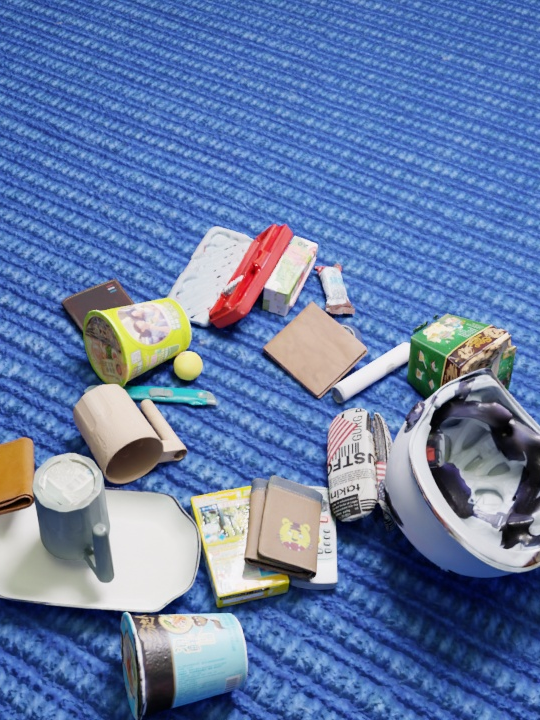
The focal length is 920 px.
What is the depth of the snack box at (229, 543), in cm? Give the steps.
Edges: (226, 489), (255, 600)
Real size ≈ 13.7 cm
Size in the image = √((255 − 226)² + (600 − 489)²) = 115 px
Depth = focal length × real size / size in the image = 920 × 13.7 / 115 = 109.6 cm
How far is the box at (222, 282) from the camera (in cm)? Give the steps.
Edges: (275, 224), (213, 325)
Real size ≈ 17.9 cm
Size in the image = √((275 − 213)² + (325 − 224)²) = 119 px
Depth = focal length × real size / size in the image = 920 × 17.9 / 119 = 138.4 cm
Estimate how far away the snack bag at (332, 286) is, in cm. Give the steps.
Edges: (328, 265), (341, 315)
Real size ≈ 7.8 cm
Size in the image = √((341 − 328)² + (315 − 265)²) = 52 px
Depth = focal length × real size / size in the image = 920 × 7.8 / 52 = 138.0 cm
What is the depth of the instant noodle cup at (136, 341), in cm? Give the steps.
Edges: (82, 338), (191, 338)
Real size ≈ 15.0 cm
Size in the image = 191 − 82 = 109 px
Depth = focal length × real size / size in the image = 920 × 15.0 / 109 = 126.6 cm
